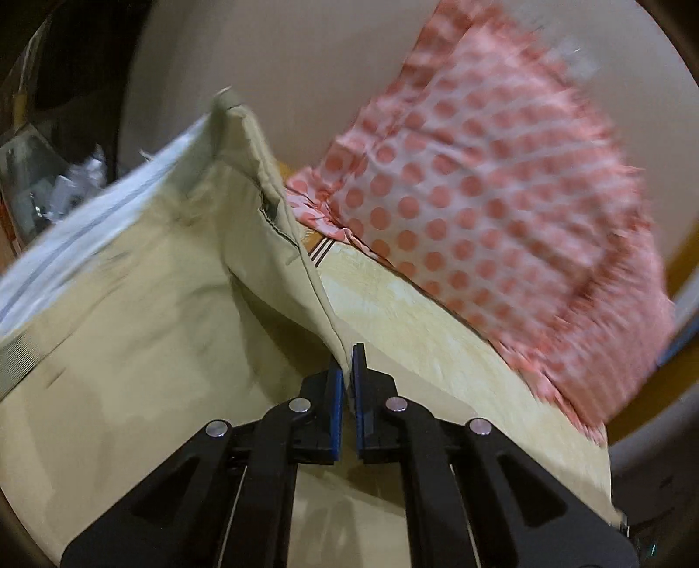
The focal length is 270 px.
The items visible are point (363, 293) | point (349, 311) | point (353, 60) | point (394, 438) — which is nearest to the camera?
point (394, 438)

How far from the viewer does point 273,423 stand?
6.4 centimetres

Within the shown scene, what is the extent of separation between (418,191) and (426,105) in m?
0.134

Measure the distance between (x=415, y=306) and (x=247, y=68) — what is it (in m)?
0.538

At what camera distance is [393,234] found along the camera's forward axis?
1.160ft

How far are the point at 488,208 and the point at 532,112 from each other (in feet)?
0.553

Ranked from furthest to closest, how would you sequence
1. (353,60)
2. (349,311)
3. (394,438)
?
1. (353,60)
2. (349,311)
3. (394,438)

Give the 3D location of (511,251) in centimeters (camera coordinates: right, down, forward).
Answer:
(22.9, -4.8, 32.6)

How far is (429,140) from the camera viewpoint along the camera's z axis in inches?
11.84

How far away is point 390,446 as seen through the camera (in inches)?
2.37

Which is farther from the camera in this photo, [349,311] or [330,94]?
[330,94]

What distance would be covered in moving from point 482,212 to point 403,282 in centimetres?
14.4

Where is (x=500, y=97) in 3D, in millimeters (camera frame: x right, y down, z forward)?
(207, -255, 254)

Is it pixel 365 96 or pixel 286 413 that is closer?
pixel 286 413

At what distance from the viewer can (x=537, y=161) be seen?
0.907 ft

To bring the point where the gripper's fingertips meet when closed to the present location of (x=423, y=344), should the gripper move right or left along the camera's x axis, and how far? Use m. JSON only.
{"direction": "right", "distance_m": 0.084}

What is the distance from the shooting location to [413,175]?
313mm

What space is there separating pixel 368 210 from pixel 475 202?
0.145m

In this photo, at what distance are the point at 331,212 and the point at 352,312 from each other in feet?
0.544

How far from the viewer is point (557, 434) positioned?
0.308 meters

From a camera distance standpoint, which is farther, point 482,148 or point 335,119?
point 335,119

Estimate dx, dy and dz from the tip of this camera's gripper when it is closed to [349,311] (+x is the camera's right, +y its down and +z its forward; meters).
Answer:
(0.001, -0.010, 0.134)

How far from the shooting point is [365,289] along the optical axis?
0.982 feet

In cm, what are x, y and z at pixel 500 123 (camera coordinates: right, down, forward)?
(20.3, -21.6, 26.8)

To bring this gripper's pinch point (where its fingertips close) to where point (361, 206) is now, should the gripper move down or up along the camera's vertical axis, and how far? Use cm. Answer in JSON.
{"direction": "up", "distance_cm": 14.4}

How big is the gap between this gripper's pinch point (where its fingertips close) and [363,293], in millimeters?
165

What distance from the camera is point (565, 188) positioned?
0.922ft
